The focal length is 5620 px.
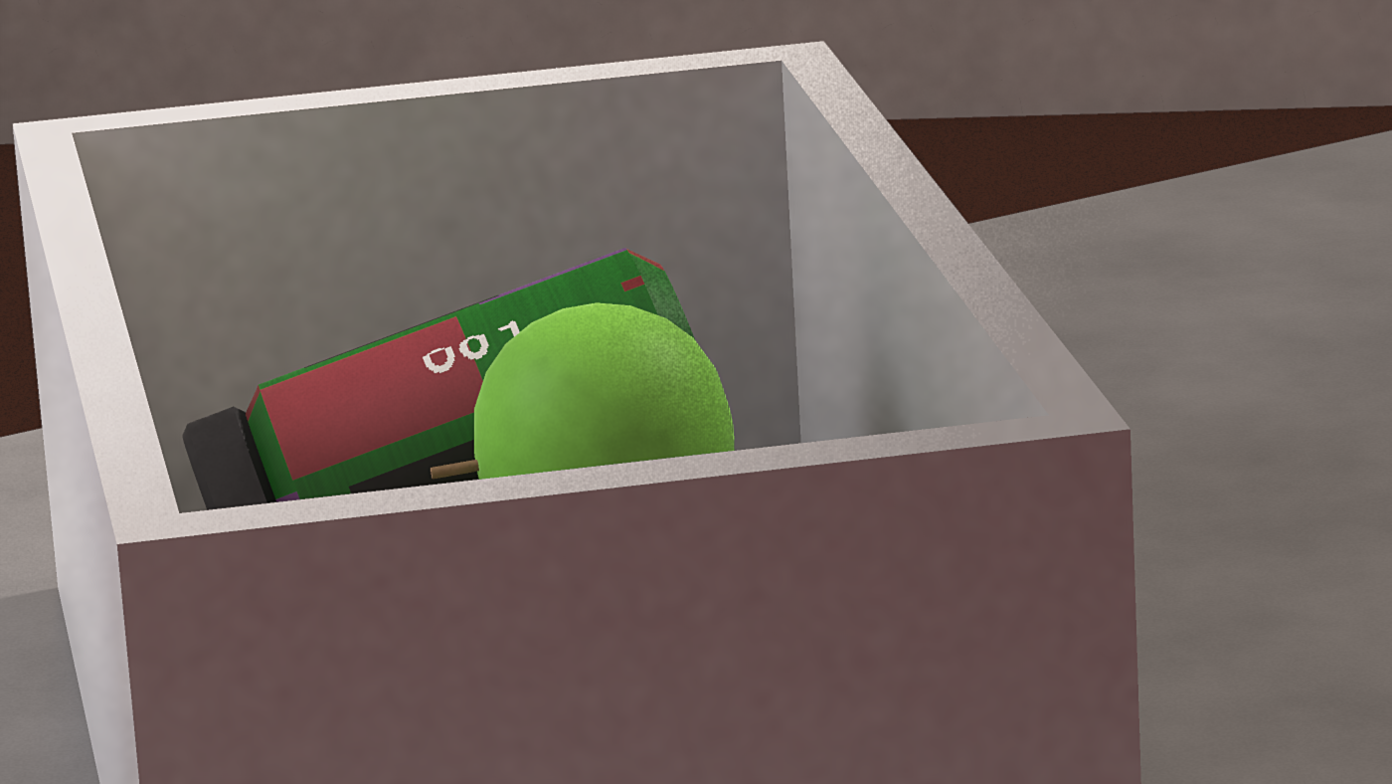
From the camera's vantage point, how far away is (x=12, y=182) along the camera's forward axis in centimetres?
454.6

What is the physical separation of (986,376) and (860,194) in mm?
126

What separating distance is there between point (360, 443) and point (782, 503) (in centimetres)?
16.6

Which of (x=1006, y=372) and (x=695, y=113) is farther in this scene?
(x=695, y=113)

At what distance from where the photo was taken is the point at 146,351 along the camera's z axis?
4.479ft

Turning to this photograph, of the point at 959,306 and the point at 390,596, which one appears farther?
the point at 959,306

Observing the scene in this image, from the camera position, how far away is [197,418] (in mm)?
1373

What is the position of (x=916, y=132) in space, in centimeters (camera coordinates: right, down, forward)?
(17.8, -20.9, 454.1)

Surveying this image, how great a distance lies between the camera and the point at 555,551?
1092mm

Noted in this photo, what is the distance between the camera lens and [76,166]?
1.318 m

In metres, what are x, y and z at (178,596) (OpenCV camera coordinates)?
(-0.100, 0.039, 1.081)

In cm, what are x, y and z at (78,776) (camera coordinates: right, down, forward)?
(-14.1, 8.8, 127.9)

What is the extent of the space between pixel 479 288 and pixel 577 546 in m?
0.290

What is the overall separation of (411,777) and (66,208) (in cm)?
23.6

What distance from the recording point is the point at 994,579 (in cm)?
111.1

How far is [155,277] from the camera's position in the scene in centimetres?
136.0

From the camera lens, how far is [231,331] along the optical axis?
1368 mm

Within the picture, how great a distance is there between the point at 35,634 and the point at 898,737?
319mm

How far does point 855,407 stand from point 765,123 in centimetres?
8.9

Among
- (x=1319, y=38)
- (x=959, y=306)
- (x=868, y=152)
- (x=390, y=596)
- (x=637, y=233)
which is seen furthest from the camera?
(x=1319, y=38)

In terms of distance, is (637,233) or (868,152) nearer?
(868,152)

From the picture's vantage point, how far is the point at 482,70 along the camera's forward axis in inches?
180.97

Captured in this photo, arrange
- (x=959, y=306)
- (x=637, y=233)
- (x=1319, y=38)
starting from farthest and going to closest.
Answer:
(x=1319, y=38), (x=637, y=233), (x=959, y=306)
